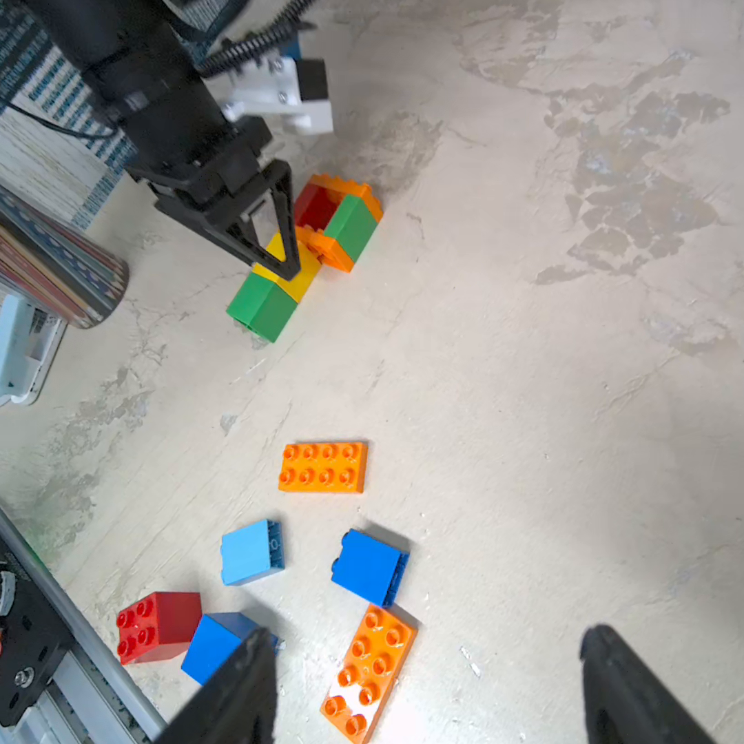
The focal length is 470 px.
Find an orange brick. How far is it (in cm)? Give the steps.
Pixel: (384, 638)
Edge pixels: (342, 665), (392, 688)
Size in pixels = √((392 − 342)² + (688 − 665)²) = 55 px
Real size ≈ 3.2 cm
Depth = focal length × real size ÷ size in pixels = 470 × 3.2 ÷ 55 = 27.3 cm
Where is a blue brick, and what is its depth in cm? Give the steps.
Pixel: (370, 564)
Edge pixels: (339, 555), (400, 582)
Size in pixels = √((400 − 339)² + (582 − 555)²) = 67 px
Real size ≈ 4.2 cm
Depth = focal length × real size ÷ size in pixels = 470 × 4.2 ÷ 67 = 29.5 cm
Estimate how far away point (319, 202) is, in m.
0.402
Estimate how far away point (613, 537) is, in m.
0.259
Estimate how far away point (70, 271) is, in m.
0.458
